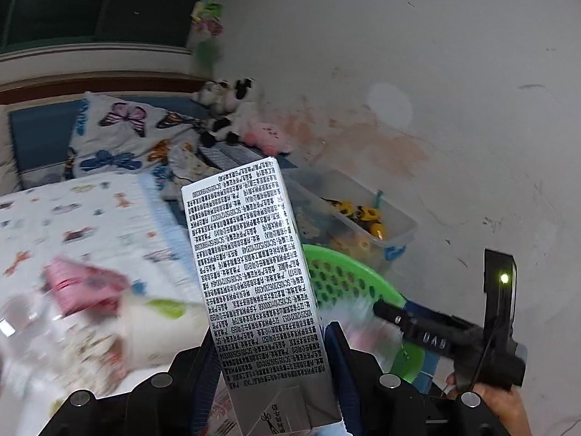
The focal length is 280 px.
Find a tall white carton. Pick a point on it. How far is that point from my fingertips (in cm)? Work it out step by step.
Where the fingertips would meet: pixel (272, 330), depth ~ 13.1 cm
Tall white carton: pixel (246, 266), depth ~ 10.5 cm
Forward = object depth - fingertip depth = 10.5 - 13.1 = -2.6 cm
Right of the fingertips ~ -1.0 cm
Down from the fingertips ~ -3.1 cm
Total distance = sqrt(forward**2 + right**2 + down**2) = sqrt((-2.6)**2 + (-1.0)**2 + (-3.1)**2) = 4.2 cm
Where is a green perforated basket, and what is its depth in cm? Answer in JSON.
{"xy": [343, 276], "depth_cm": 49.1}
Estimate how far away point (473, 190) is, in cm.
71.7
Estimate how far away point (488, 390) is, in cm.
17.0
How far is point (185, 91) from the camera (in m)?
1.408
